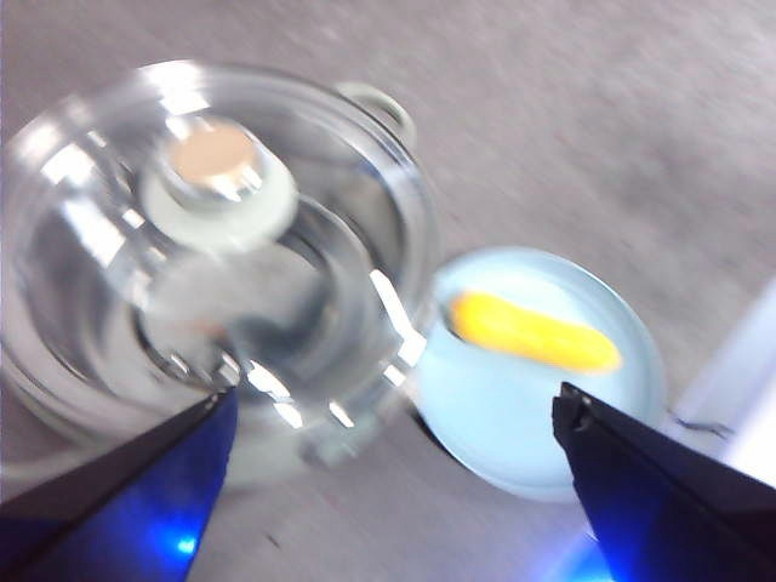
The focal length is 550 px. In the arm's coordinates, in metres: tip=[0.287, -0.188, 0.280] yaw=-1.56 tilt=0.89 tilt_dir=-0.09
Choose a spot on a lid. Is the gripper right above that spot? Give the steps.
Lid: pixel (216, 227)
Going straight down, the gripper lands at: (349, 536)
Offset right in the image ≈ -0.075 m
Offset up in the image ≈ 0.114 m
Image right, in the arm's axes = (cos(yaw), sin(yaw)) = (cos(-1.56), sin(-1.56)) = (0.011, -1.000)
Image up, in the arm's axes = (-sin(yaw), cos(yaw)) = (1.000, 0.011)
Move = offset right × image right + offset up × image up = -0.075 × (0.011, -1.000) + 0.114 × (1.000, 0.011) = (0.113, 0.076) m
Goal = tip + move = (0.287, -0.188) + (0.113, 0.076) = (0.400, -0.112) m
Distance to move = √(0.113² + 0.076²) = 0.136 m
Lined up (within 0.02 m)? 0.136 ≥ 0.02, so no
